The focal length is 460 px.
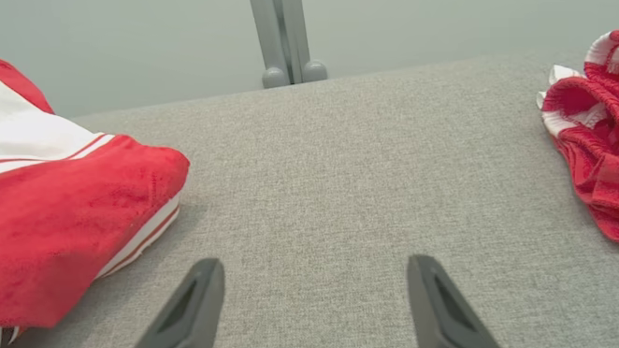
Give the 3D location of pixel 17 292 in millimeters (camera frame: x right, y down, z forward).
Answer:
(-123, 49, 186)

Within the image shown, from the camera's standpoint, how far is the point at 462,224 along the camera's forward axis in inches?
9.41

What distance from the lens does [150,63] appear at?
0.78 meters

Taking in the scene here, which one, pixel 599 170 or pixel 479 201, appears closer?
pixel 599 170

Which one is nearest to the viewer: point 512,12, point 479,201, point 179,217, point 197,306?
point 197,306

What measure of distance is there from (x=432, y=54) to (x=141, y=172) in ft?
2.09

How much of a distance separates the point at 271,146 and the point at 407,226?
0.12 metres

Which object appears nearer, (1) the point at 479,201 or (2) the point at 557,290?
(2) the point at 557,290

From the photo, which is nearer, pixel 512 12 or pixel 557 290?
pixel 557 290

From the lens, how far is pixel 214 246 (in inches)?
9.78

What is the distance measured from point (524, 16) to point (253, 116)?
0.55 m

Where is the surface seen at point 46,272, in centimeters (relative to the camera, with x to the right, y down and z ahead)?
(-11.5, 4.3, 19.5)

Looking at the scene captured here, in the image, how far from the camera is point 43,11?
2.409 ft

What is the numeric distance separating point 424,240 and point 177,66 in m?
0.65

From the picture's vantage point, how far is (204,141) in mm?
348

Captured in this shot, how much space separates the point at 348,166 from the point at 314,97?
0.12 m

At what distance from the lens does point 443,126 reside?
31.9 centimetres

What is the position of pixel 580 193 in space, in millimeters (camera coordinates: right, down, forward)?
(138, 10, 238)

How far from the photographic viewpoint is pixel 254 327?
0.20 metres

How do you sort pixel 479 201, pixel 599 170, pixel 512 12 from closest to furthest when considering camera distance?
pixel 599 170, pixel 479 201, pixel 512 12

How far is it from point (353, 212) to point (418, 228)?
1.43 inches

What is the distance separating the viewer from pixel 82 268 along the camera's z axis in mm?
204

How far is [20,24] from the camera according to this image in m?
0.74
